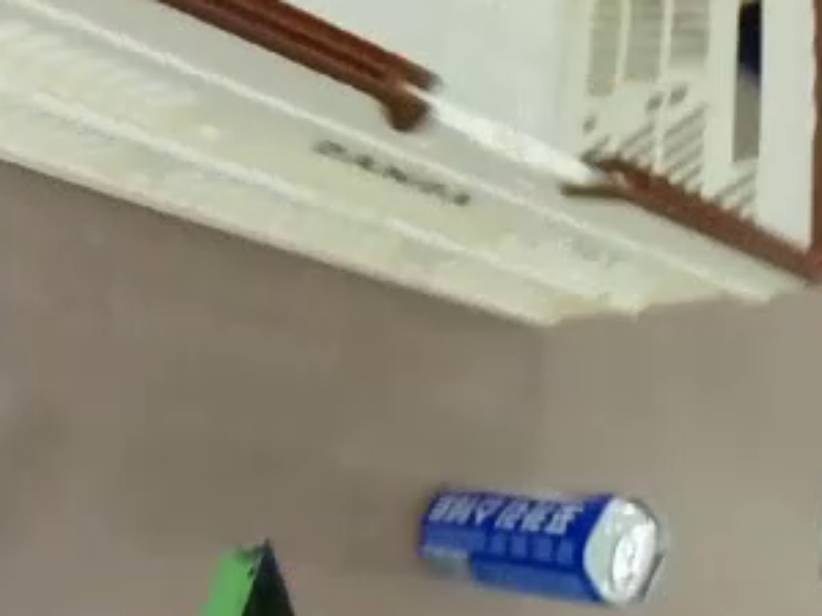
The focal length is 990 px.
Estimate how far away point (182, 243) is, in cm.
45.3
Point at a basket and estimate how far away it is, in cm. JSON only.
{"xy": [229, 17], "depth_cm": 26.4}
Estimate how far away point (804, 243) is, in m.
0.448
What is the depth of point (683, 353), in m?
0.663
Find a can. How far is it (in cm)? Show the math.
Location: (540, 548)
Edge pixels: (537, 595), (541, 496)
Apparent span = √((541 - 537)² + (595 - 496)²) = 99 px
Physical span ≈ 4.7 cm
Depth = focal length · physical span / apparent span = 990 · 4.7 / 99 = 47.0 cm
